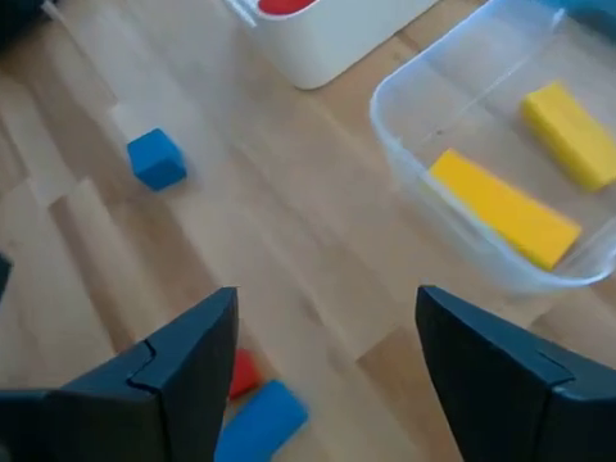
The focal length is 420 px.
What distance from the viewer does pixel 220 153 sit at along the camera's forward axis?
32.7 cm

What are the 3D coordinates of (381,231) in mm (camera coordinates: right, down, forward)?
(49, 0, 282)

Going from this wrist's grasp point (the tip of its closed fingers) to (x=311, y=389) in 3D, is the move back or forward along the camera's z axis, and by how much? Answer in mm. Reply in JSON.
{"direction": "forward", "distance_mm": 146}

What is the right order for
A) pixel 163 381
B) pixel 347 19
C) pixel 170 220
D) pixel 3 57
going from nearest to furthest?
pixel 163 381 < pixel 347 19 < pixel 170 220 < pixel 3 57

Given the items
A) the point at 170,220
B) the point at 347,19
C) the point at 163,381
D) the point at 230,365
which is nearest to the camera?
the point at 163,381

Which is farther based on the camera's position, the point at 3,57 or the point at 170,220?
the point at 3,57

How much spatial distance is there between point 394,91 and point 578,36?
132 mm

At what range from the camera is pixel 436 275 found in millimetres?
266

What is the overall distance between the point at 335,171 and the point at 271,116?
0.074 meters

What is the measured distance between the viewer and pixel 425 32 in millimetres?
330

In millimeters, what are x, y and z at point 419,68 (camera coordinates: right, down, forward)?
(84, -124, 320)

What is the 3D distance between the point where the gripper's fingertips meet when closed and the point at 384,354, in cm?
16.2

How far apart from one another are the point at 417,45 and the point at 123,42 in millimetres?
272

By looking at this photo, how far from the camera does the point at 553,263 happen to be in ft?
0.789

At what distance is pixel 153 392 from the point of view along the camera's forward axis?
0.185 ft

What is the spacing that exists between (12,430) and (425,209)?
26.9 cm

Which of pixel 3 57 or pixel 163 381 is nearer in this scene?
pixel 163 381

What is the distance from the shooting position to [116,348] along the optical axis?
0.288 meters

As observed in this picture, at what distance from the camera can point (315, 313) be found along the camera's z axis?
271 millimetres

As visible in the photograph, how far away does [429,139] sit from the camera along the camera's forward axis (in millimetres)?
298

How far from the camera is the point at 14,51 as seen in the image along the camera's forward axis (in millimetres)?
416

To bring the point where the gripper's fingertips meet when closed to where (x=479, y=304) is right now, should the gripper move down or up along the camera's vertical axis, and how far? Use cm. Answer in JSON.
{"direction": "down", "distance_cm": 2.6}

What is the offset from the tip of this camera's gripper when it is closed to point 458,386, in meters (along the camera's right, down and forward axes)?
(0.025, 0.013, -0.024)

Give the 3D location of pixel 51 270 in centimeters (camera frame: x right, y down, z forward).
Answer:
(-20.4, 3.1, 31.9)

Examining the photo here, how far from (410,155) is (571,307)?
13.6 centimetres

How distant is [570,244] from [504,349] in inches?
8.12
